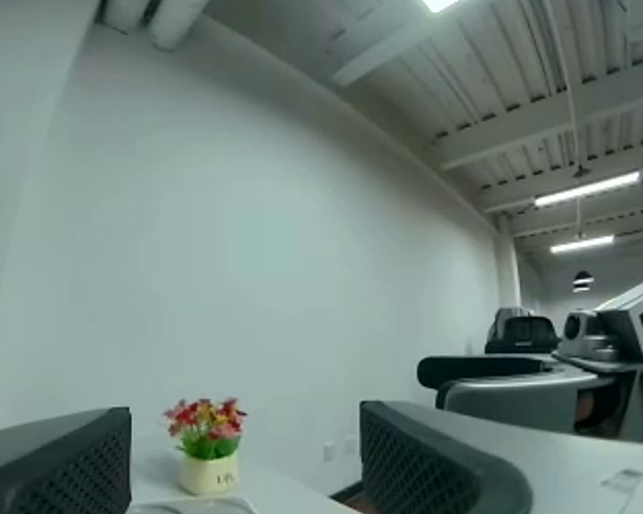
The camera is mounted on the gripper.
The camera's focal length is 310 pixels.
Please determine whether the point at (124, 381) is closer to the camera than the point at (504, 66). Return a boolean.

True

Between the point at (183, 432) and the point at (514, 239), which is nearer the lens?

The point at (183, 432)

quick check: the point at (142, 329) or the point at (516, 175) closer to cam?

The point at (142, 329)

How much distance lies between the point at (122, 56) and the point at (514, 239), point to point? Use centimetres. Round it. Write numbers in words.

Five hundred ninety-eight centimetres

